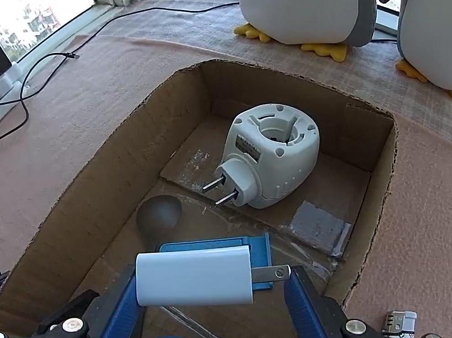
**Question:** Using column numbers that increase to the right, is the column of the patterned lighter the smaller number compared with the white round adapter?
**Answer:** no

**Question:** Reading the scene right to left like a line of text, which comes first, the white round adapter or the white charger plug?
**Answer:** the white round adapter

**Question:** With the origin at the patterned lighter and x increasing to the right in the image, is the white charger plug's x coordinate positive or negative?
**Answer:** negative

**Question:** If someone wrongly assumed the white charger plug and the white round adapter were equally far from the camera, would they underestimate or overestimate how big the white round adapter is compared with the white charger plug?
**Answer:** underestimate

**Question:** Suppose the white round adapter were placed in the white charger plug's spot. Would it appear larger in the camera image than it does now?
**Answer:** yes

